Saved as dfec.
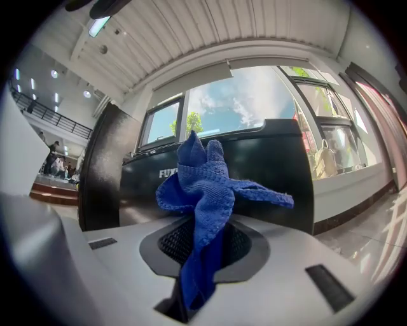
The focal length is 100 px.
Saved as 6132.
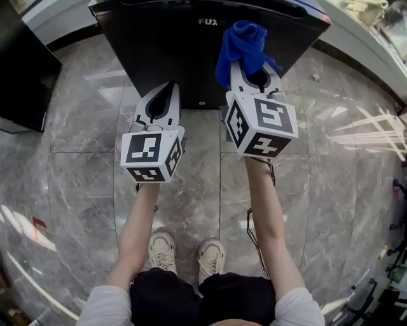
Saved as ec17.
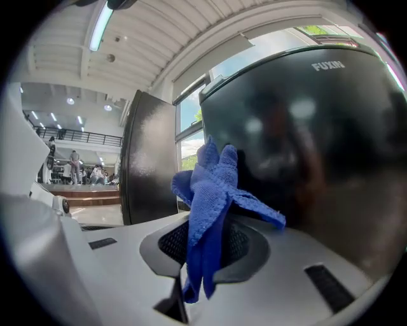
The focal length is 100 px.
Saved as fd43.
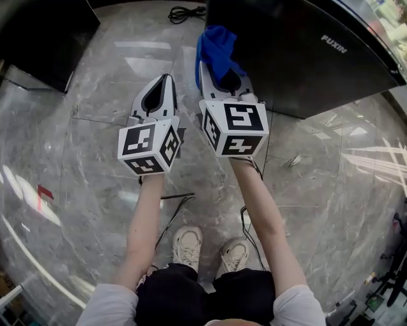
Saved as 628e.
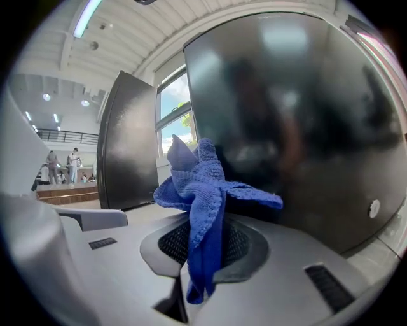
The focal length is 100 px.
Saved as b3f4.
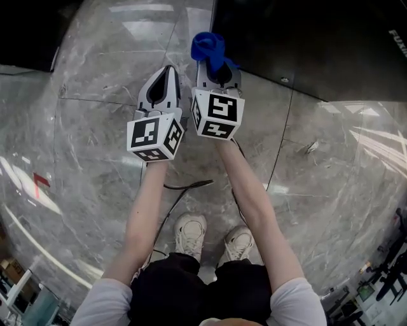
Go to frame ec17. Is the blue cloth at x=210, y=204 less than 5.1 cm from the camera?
No.
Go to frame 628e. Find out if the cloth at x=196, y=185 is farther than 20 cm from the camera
No.
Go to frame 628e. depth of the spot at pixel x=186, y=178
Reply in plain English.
It's about 9.6 cm away.
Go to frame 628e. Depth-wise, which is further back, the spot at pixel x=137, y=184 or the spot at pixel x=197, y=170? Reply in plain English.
I think the spot at pixel x=137, y=184.
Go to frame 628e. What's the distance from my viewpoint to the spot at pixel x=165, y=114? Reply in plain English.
Depth: 142.3 cm.
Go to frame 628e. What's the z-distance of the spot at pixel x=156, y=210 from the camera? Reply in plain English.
46.1 cm, roughly.
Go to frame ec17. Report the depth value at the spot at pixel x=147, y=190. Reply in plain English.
Looks like 59.6 cm.
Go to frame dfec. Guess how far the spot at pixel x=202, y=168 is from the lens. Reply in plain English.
Estimated at 9.7 cm.
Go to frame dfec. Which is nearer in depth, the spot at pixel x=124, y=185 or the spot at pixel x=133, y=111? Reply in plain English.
The spot at pixel x=124, y=185 is in front.
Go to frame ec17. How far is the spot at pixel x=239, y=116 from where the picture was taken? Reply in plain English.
11.0 cm or so.
